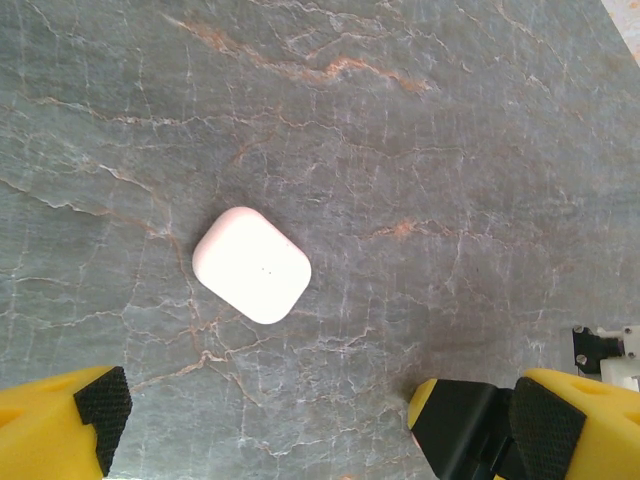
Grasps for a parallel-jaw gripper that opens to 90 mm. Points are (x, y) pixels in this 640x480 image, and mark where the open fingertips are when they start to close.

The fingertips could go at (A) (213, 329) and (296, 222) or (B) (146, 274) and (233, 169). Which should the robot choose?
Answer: A

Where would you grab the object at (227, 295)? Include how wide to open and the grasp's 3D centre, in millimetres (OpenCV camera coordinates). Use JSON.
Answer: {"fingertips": [[209, 319], [284, 217]], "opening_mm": 67, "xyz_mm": [-35, 13, 207]}

